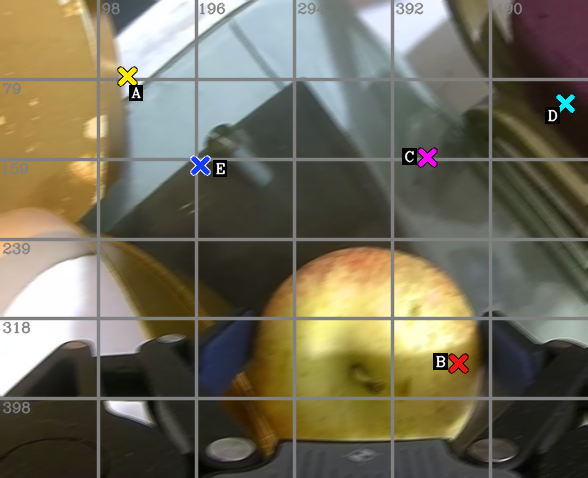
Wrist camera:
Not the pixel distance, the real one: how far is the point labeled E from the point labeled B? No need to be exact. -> 0.27 m
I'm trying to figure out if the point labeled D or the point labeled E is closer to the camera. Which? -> the point labeled D
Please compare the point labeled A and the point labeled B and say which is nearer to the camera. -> the point labeled B
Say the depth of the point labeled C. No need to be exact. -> 0.25 m
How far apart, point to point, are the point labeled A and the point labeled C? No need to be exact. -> 0.29 m
